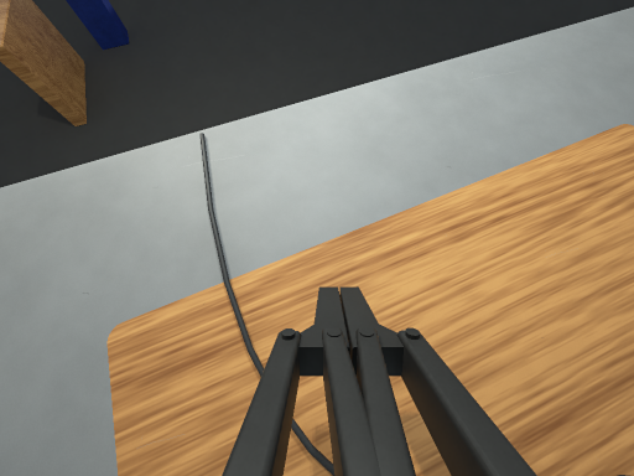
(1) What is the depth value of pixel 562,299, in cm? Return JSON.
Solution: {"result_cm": 17.5}
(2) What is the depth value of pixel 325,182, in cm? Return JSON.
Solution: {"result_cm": 21.5}
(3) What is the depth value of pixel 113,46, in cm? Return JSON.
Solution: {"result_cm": 169.4}
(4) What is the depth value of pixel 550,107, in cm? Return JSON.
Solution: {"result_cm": 24.6}
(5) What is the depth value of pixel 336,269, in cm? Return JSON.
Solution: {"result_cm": 18.5}
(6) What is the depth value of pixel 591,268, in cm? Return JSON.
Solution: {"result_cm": 18.3}
